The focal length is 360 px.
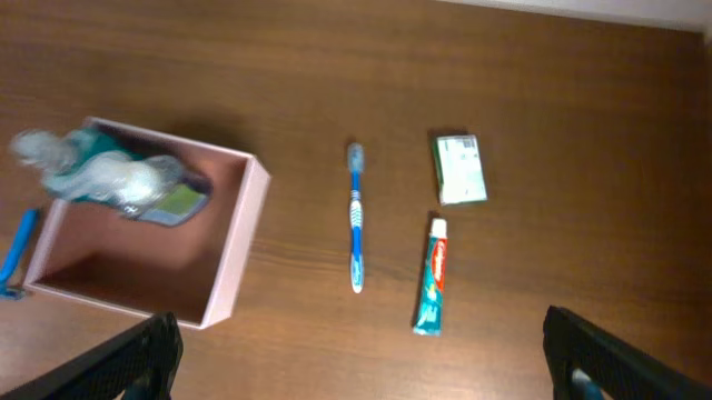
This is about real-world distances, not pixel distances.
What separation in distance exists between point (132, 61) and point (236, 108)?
16.8 cm

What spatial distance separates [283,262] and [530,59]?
459mm

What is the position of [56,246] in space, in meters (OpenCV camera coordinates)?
(-0.325, 0.052, 0.391)

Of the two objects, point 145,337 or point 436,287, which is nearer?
point 145,337

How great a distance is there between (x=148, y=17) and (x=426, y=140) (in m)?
0.45

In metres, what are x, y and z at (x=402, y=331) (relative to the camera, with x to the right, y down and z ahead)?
(0.063, 0.169, 0.457)

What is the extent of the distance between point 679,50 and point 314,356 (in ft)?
2.25

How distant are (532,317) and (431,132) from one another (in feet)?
0.91

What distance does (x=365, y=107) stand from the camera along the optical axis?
0.51m

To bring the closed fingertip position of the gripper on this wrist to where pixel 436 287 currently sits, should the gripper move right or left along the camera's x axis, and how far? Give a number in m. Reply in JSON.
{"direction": "right", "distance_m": 0.105}

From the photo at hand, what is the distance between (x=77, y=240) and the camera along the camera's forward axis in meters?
0.42

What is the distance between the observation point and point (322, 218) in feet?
1.58

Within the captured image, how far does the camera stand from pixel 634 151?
0.51 meters

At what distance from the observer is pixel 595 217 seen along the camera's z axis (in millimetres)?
489

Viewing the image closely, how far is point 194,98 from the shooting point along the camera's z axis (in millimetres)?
506

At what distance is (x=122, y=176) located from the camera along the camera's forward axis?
13.05 inches

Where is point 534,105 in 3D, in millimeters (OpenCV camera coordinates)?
(261, -135, 516)

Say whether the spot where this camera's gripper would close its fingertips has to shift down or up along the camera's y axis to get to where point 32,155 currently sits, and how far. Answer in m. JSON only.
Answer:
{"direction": "up", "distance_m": 0.072}

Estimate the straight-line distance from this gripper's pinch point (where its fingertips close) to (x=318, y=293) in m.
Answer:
0.38

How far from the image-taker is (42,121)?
495mm

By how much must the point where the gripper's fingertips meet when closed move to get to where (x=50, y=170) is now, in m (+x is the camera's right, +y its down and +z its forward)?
(-0.276, -0.061, 0.231)

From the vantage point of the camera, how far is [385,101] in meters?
0.51

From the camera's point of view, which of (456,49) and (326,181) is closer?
(326,181)

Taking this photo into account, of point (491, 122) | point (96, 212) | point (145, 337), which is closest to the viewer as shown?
point (145, 337)

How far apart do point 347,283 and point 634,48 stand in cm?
55.0

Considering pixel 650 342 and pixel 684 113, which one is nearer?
pixel 650 342

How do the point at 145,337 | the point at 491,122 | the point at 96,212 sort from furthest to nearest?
the point at 491,122 → the point at 96,212 → the point at 145,337
